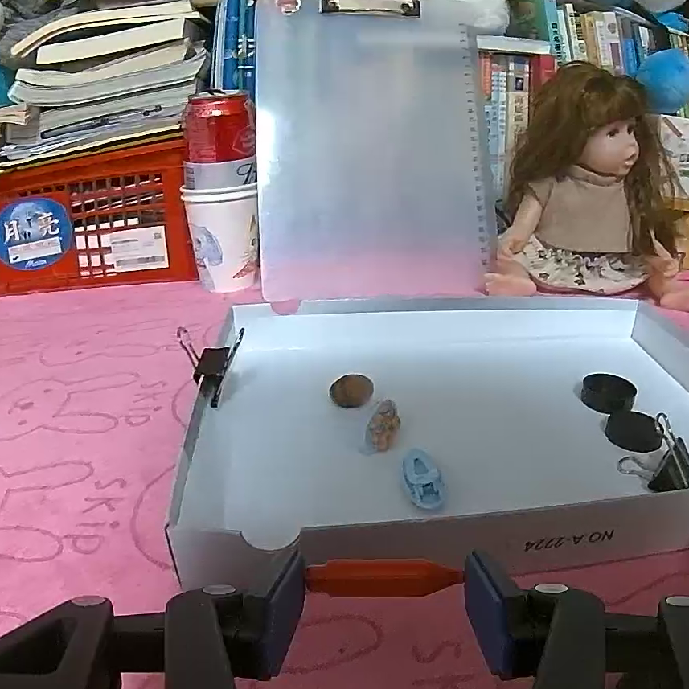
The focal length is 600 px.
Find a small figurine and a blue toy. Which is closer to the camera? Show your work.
Small figurine: at (383, 426), depth ~ 30.3 cm
Blue toy: at (424, 478), depth ~ 26.7 cm
Comparison: 26.7 < 30.3
Answer: blue toy
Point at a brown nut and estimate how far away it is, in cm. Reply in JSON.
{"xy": [352, 391], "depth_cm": 33.3}
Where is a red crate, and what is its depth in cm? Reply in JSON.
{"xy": [45, 232], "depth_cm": 54.0}
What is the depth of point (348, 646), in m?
0.199
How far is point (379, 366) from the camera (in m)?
0.382
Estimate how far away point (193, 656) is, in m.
0.077
